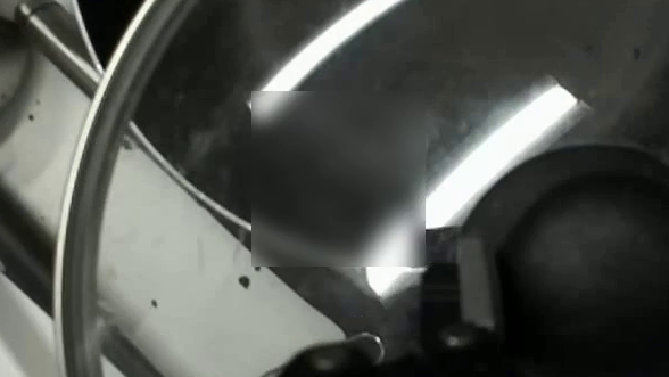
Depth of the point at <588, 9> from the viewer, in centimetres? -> Looks like 21.6 cm.
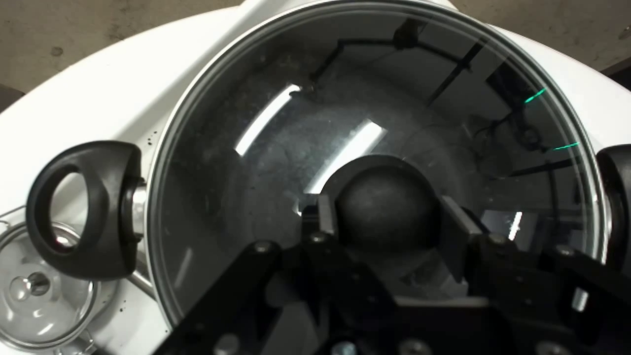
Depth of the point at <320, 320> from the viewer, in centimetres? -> Looks like 11.2 cm.
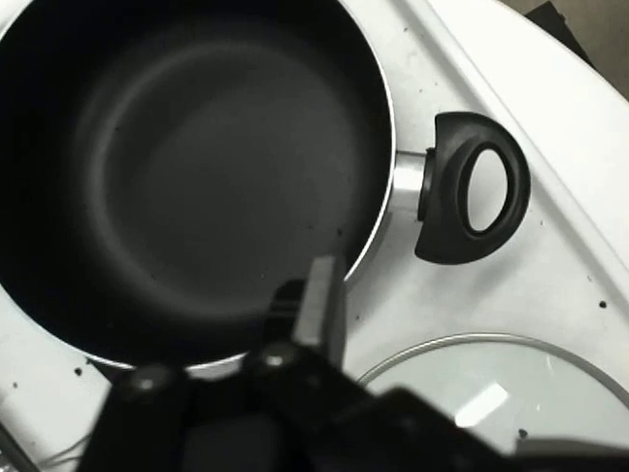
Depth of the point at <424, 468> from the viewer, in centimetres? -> Looks like 8.7 cm.
